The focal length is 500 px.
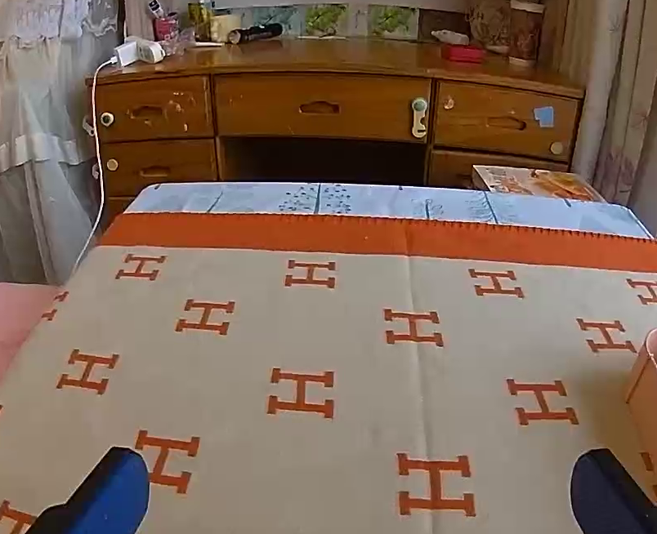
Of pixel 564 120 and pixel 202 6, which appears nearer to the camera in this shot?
pixel 564 120

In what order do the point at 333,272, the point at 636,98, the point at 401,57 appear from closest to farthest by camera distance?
1. the point at 333,272
2. the point at 636,98
3. the point at 401,57

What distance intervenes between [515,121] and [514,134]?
1.25 inches

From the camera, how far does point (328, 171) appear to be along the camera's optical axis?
4.017ft

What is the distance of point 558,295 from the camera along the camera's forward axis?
17.27 inches

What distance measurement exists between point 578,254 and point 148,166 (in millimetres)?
1048

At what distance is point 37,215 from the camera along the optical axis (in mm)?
1186

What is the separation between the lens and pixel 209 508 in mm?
267

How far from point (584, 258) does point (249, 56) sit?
3.097 feet

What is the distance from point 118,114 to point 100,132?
7.3cm

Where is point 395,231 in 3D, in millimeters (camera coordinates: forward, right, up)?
(537, 72, 39)

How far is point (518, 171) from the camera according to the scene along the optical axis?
3.152ft

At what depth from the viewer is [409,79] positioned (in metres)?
1.03

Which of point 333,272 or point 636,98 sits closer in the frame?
point 333,272

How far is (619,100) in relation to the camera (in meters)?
0.94

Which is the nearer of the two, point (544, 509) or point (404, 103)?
point (544, 509)

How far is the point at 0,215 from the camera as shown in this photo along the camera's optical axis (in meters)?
1.21

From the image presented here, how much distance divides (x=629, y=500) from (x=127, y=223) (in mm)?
582

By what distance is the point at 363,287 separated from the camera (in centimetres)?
45.1

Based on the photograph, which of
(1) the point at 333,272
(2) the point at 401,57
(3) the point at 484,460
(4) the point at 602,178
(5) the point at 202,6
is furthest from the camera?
(5) the point at 202,6

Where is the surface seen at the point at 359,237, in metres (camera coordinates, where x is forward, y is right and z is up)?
(0.527, 0.033, 0.031)

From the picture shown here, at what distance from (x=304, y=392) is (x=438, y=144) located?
0.88 metres

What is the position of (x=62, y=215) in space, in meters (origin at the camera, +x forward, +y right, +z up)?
(1.221, -0.717, 0.152)
